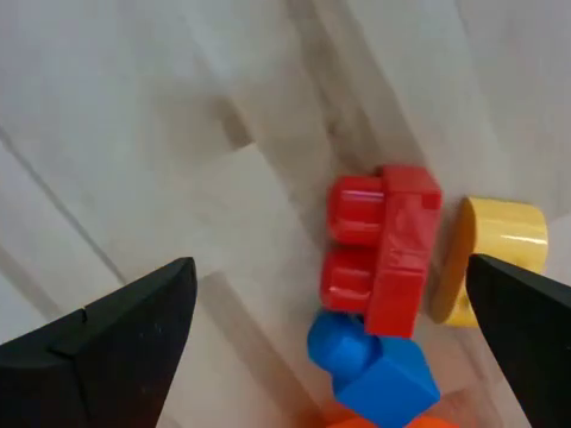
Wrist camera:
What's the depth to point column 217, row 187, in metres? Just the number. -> 0.164
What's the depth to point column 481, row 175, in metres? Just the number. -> 0.160
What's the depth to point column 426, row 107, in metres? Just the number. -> 0.150
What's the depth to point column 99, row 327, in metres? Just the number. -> 0.068
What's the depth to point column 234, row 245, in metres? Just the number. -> 0.174
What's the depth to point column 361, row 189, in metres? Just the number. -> 0.142
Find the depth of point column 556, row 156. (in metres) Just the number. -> 0.156
